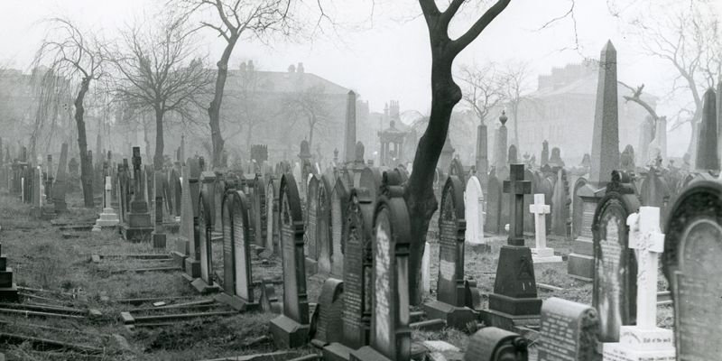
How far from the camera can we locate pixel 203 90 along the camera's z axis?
3225 centimetres

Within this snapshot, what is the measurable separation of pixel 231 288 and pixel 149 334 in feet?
6.11

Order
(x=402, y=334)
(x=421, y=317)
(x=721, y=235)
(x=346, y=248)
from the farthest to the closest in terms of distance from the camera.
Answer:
(x=421, y=317)
(x=346, y=248)
(x=402, y=334)
(x=721, y=235)

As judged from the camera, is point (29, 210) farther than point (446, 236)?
Yes

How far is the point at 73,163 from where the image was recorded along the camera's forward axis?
1486 inches

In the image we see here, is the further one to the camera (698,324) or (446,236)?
(446,236)

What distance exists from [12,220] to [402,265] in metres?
17.7

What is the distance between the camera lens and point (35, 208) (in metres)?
21.7

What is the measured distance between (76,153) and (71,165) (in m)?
10.7

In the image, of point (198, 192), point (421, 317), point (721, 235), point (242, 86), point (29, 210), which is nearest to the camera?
point (721, 235)

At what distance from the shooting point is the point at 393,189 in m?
6.24

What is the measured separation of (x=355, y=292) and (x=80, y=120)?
2283 centimetres

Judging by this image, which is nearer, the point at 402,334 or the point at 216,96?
the point at 402,334

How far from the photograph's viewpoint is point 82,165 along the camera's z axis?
26.6m

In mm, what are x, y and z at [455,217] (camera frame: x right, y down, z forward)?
(1216, 471, 9141)

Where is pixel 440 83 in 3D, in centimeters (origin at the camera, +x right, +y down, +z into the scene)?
(107, -130, 947)

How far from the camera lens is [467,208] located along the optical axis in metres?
15.9

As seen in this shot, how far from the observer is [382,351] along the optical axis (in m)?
5.91

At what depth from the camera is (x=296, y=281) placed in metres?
7.74

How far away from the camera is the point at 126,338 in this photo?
7812 mm

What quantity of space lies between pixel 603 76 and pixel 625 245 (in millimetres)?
6829

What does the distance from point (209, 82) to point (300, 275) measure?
23175 mm

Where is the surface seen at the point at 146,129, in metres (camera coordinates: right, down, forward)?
(-15.22, -3.62, 50.34)
